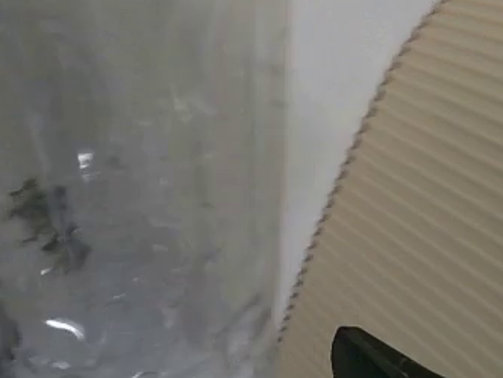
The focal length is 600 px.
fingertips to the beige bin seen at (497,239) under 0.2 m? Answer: Yes.
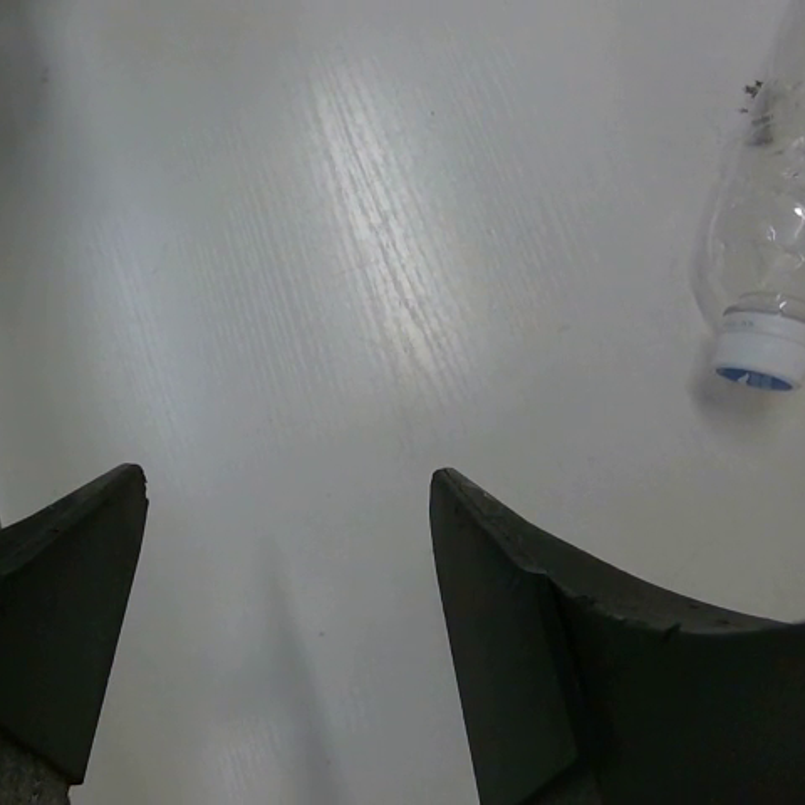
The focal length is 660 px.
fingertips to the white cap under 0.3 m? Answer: Yes.
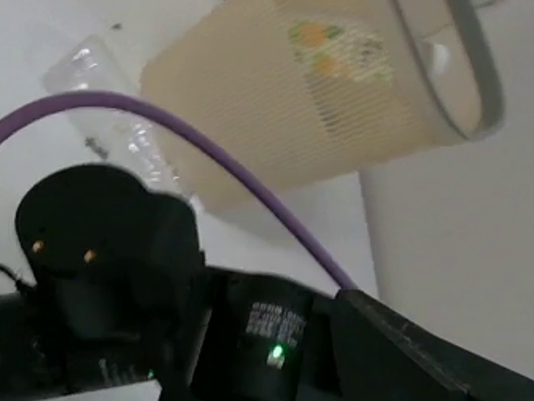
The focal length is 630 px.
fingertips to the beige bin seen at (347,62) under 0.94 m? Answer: Yes.
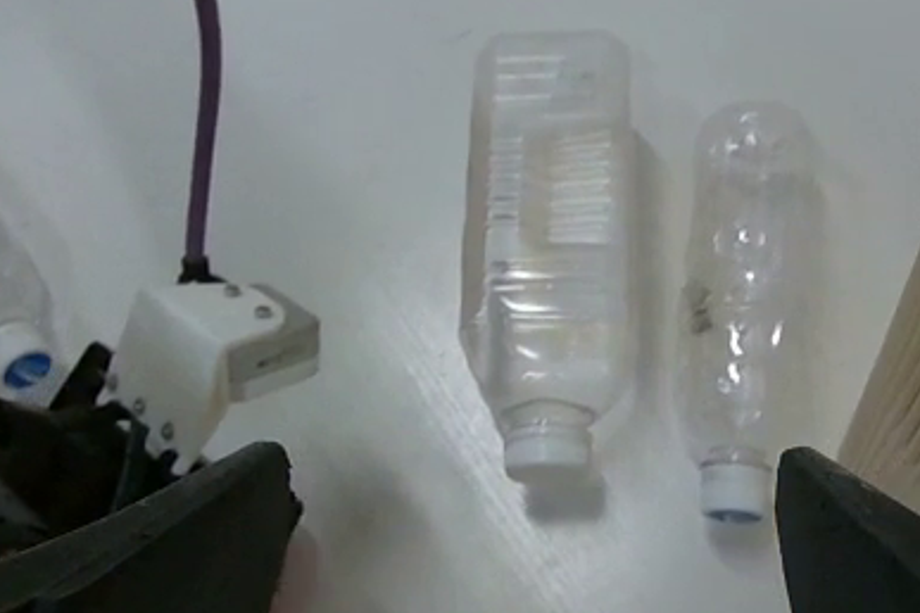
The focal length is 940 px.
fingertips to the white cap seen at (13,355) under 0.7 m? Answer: Yes.
